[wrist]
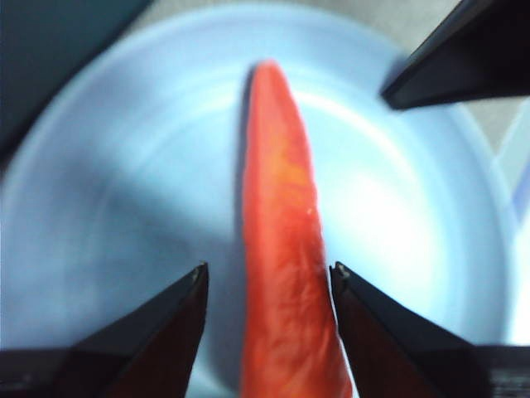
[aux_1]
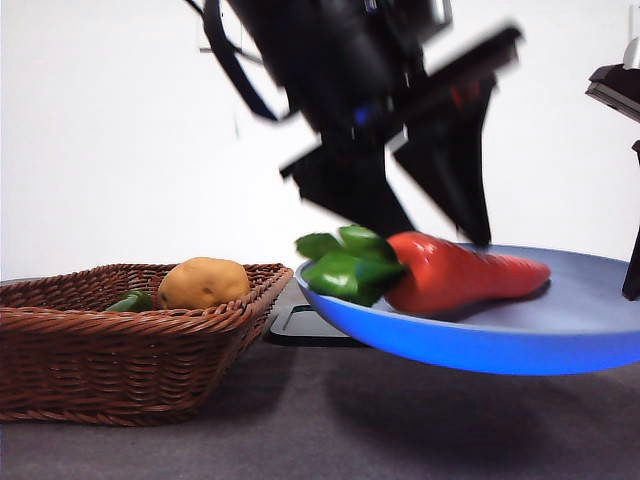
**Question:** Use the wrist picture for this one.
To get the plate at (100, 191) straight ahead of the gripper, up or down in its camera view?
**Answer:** up

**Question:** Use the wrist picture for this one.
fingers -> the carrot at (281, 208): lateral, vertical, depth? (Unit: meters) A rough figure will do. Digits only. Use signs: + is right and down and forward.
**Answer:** [0.00, -0.01, 0.03]

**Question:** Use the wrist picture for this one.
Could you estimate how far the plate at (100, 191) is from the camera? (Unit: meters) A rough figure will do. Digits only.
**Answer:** 0.15

